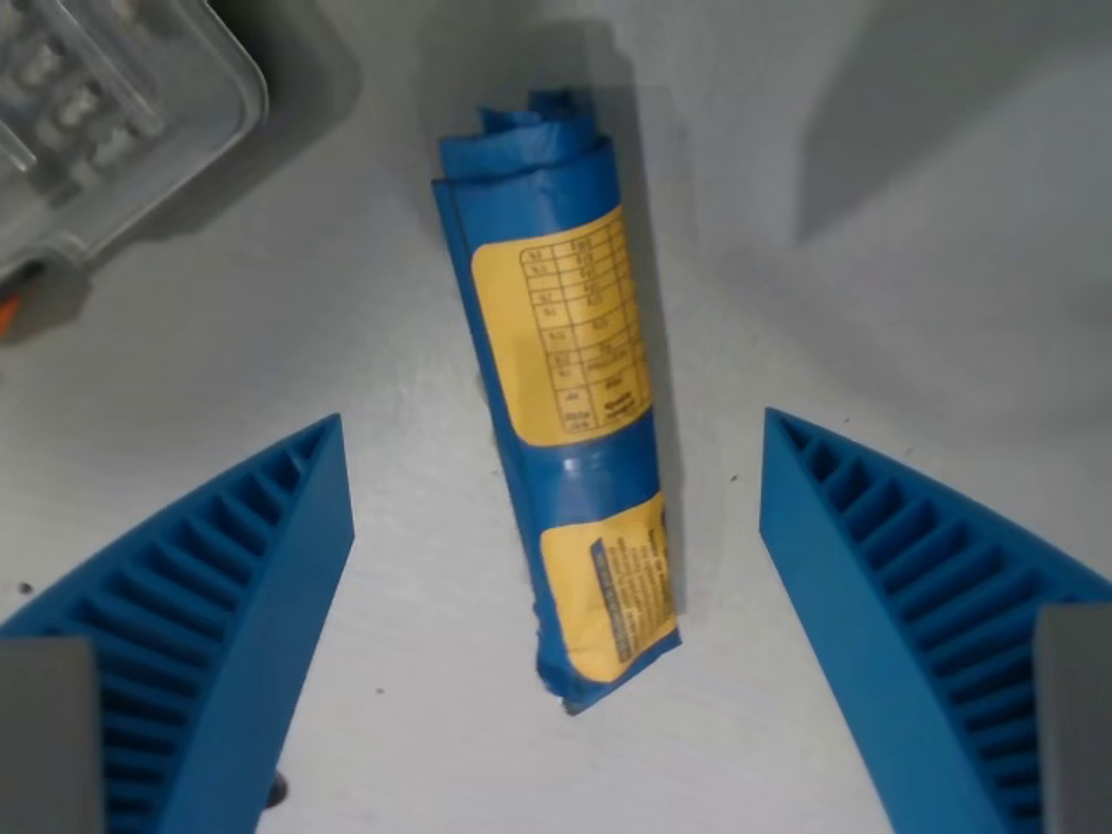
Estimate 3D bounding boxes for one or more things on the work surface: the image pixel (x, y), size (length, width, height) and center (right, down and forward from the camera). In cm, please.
1. blue plastic wrapper: [532, 216], [14.7, 3.8, 2.8], [0.4, 0.0, 25.3] cm

